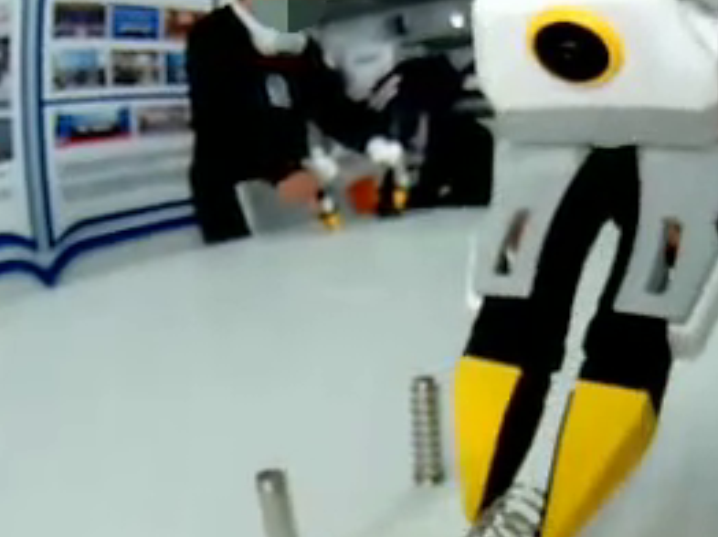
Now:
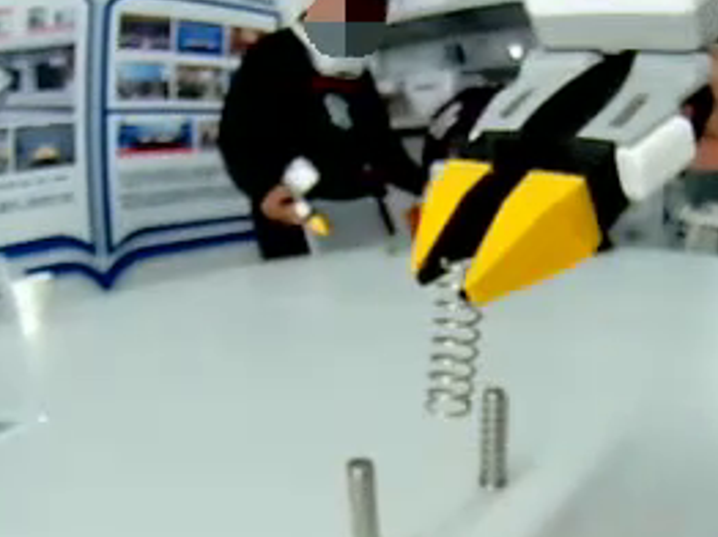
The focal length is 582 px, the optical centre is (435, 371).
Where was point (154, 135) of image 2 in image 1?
[92, 124]
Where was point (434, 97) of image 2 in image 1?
[374, 69]
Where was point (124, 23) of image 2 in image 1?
[58, 12]
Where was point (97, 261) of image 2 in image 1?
[39, 257]
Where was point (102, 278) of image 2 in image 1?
[45, 273]
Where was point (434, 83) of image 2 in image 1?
[374, 56]
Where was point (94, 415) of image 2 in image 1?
[22, 423]
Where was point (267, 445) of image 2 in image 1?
[193, 446]
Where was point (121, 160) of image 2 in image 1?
[59, 151]
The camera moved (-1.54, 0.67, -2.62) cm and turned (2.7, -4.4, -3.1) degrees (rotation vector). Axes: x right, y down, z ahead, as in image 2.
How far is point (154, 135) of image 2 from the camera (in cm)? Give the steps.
In image 1: (92, 124)
Lens distortion: too large to triangulate
Depth by eye ≈ 208.4 cm
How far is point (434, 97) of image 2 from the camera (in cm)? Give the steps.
In image 1: (374, 69)
Lens distortion: too large to triangulate
Depth by eye ≈ 255.2 cm
